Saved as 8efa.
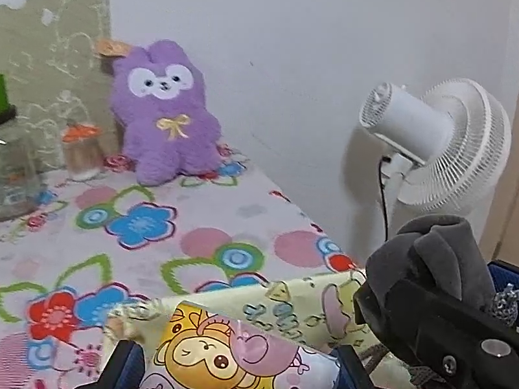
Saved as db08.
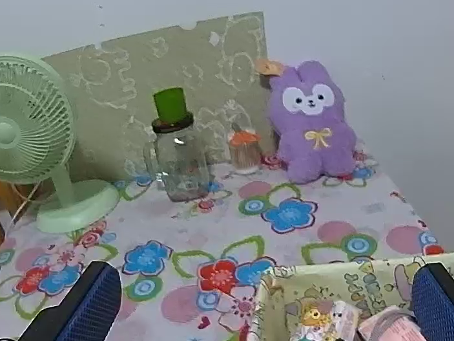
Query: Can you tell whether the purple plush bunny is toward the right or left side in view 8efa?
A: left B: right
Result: A
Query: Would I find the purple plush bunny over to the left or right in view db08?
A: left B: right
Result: B
